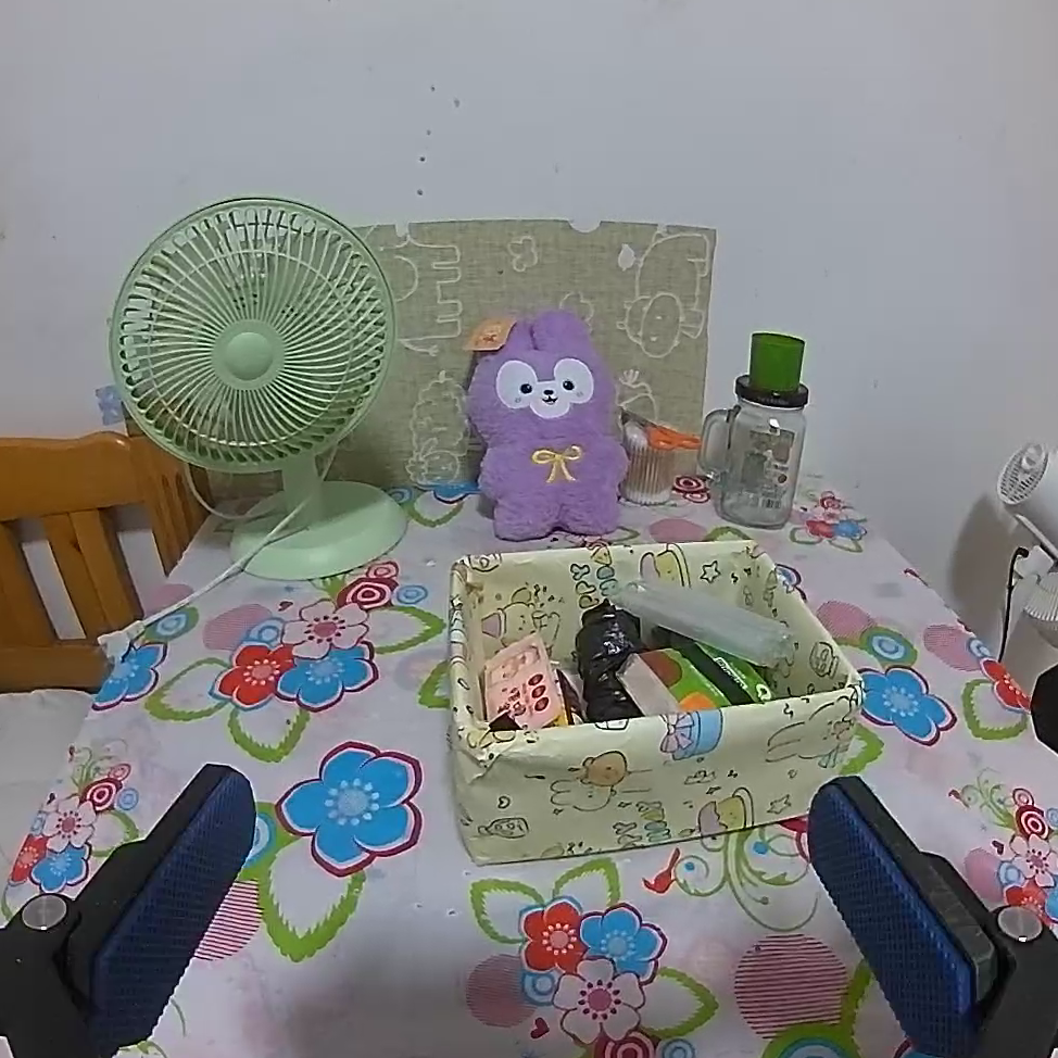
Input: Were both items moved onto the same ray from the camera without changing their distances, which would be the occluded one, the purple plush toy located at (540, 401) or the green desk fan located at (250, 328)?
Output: The purple plush toy
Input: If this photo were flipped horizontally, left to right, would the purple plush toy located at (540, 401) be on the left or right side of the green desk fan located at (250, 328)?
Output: Left
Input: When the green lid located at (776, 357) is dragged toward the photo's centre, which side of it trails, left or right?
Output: Right
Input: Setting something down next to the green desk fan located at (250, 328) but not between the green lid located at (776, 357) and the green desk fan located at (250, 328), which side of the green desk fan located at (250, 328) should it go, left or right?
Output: Left
